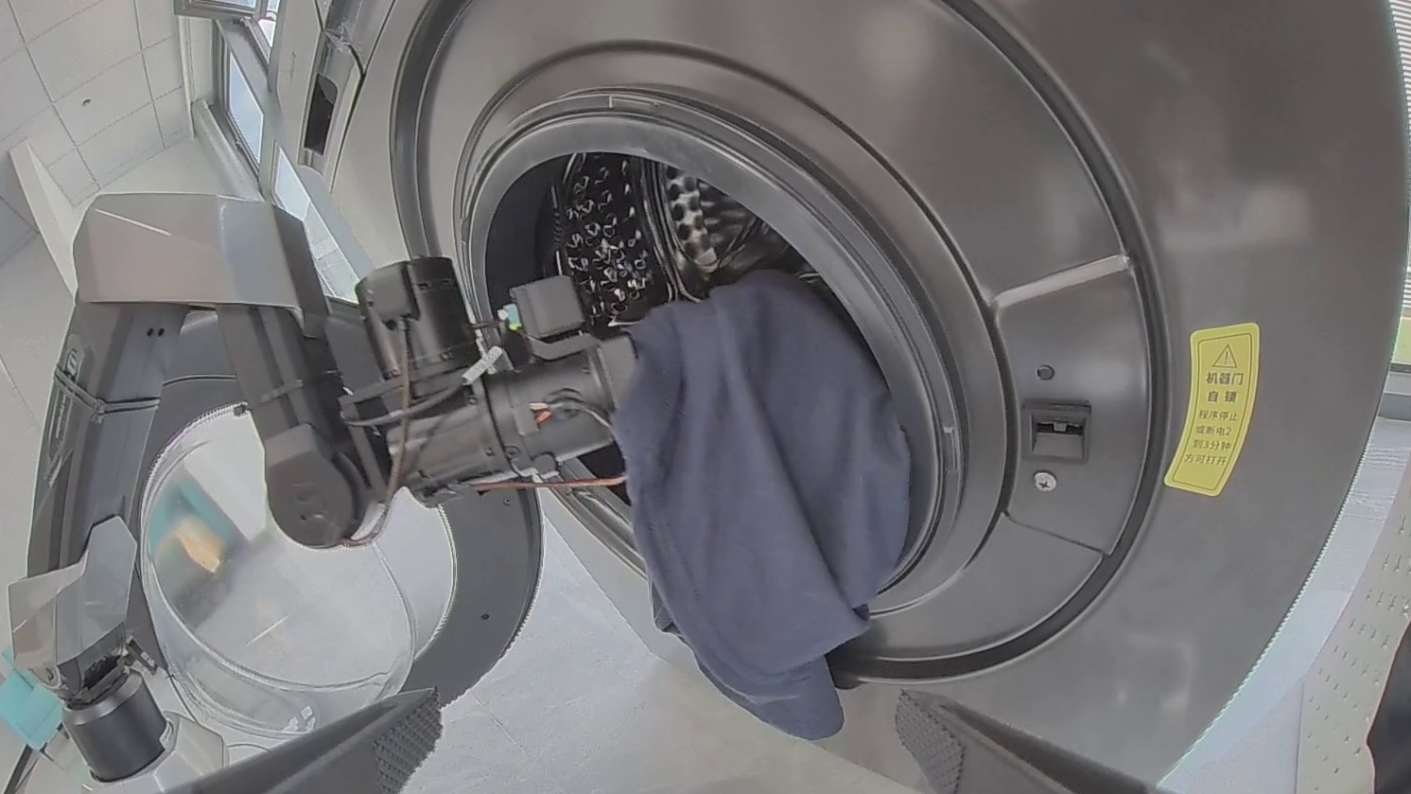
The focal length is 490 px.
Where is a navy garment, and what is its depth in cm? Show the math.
Pixel: (758, 432)
Edge pixels: (634, 534), (907, 482)
Apparent size = √((907 - 634)² + (534 - 482)²) = 278 px
Real size ≈ 11.2 cm
Depth = focal length × real size / apparent size = 490 × 11.2 / 278 = 19.7 cm
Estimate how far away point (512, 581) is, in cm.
44.7
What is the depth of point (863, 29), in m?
0.09
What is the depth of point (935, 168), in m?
0.11
